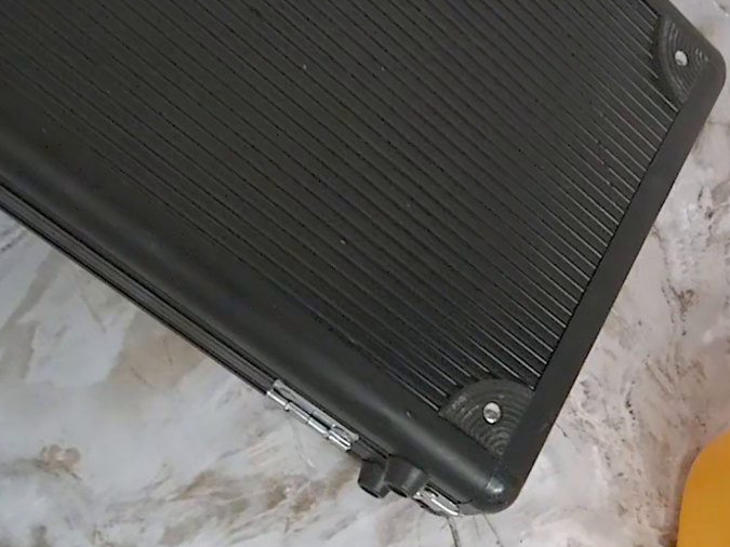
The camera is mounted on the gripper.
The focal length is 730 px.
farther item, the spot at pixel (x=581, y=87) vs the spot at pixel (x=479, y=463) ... The spot at pixel (x=581, y=87)
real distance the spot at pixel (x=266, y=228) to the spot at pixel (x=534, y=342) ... 93 millimetres
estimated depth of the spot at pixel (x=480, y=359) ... 235 millimetres
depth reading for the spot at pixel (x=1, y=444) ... 252 millimetres
